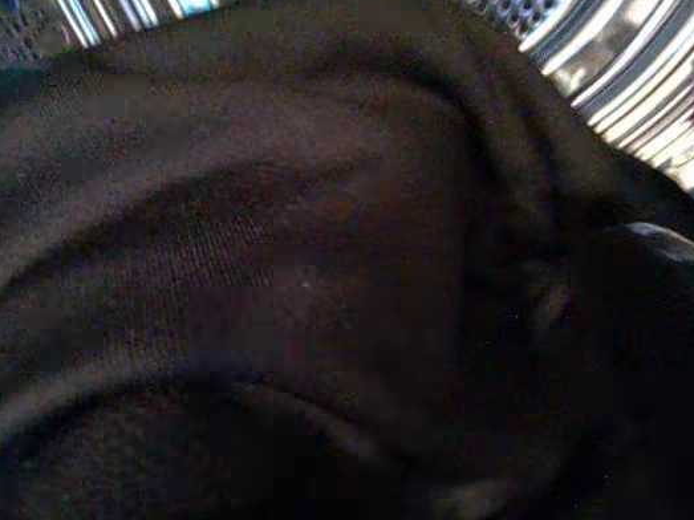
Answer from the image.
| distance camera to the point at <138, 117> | 6.1 cm |
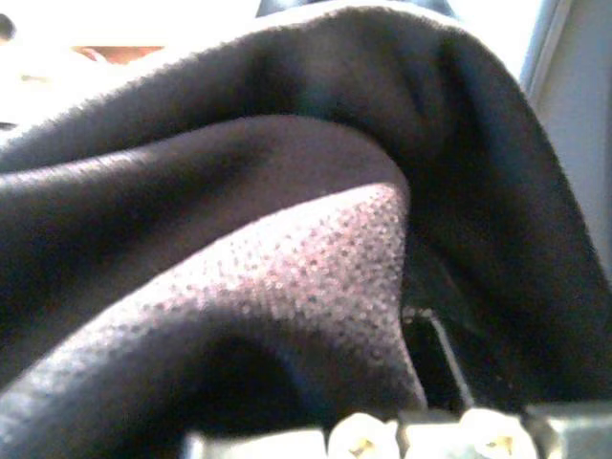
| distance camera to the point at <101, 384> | 6.2 cm |
